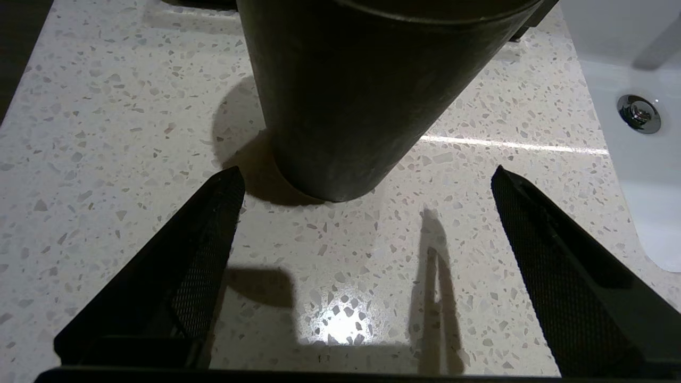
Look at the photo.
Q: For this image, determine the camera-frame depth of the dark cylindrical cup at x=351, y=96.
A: 0.080 metres
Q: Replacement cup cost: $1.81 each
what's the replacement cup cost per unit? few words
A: $1.81 each
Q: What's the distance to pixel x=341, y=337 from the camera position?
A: 0.143 metres
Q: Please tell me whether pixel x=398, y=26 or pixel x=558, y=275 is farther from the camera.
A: pixel x=558, y=275
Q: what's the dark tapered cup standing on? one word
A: Countertop
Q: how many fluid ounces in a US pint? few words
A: 16 fluid ounces
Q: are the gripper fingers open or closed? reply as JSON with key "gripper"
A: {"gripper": "open"}
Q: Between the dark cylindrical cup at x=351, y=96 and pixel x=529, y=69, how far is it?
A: 0.189 metres
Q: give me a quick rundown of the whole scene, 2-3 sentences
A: A dark, tapered cup stands on a pale speckled countertop, with two black gripper fingers spread apart in front of it. A white basin with a metal drain is at the upper right. A bright light reflects off the glossy counter, and shadows fall across it.
